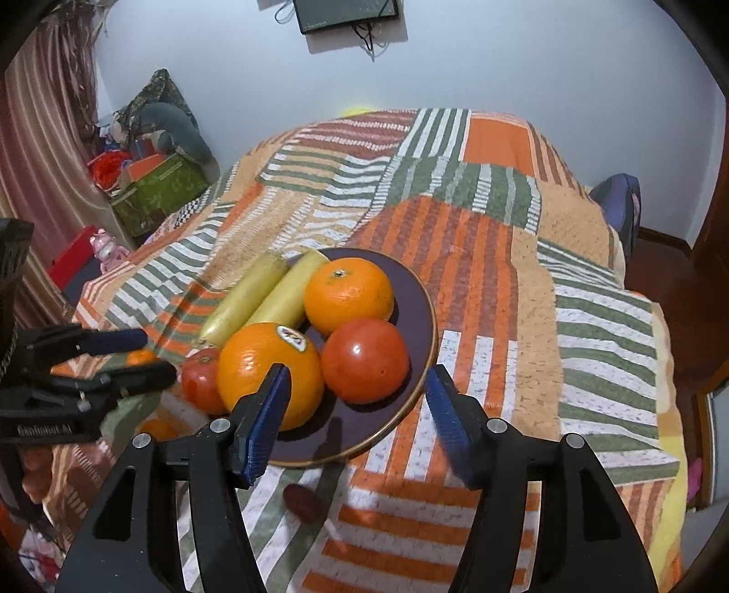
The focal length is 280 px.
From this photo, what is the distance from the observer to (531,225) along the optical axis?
27.9 cm

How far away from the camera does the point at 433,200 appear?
30.0 centimetres

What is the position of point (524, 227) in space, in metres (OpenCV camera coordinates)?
(0.197, -0.088, 0.281)

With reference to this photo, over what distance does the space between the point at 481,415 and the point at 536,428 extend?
8.6 cm

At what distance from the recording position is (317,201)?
1.235ft

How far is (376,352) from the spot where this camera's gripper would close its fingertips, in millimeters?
22

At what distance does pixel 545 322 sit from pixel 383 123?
44.6 cm

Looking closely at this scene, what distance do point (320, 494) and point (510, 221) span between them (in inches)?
12.74

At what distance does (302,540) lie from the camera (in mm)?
115

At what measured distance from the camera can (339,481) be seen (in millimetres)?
138

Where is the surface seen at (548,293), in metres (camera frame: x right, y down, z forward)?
(0.156, -0.007, 0.191)

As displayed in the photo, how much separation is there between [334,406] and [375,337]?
5.8cm

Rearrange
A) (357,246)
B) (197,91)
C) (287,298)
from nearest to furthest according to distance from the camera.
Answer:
(287,298) < (357,246) < (197,91)

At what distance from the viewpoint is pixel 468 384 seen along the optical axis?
16.2 cm

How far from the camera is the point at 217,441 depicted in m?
0.07

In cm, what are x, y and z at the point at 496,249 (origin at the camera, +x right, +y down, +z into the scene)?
(14.8, -5.6, 27.1)

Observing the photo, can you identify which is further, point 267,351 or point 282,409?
point 267,351

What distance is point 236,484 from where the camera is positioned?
0.199 feet

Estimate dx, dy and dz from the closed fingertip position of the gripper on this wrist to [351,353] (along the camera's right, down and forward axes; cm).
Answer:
(-0.4, -1.0, 1.8)

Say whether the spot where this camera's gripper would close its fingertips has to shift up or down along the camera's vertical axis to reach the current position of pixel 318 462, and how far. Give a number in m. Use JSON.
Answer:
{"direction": "down", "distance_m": 0.054}

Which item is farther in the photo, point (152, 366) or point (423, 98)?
point (423, 98)

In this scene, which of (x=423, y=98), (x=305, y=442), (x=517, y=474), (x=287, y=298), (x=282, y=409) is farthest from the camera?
(x=423, y=98)

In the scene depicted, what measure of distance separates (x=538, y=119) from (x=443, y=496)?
4.295ft

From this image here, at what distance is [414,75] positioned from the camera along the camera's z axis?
836 millimetres

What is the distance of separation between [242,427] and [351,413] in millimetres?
99

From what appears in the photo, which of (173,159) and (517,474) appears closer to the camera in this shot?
(517,474)

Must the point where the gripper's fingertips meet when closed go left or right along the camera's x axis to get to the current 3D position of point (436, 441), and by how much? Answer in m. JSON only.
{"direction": "right", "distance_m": 0.045}
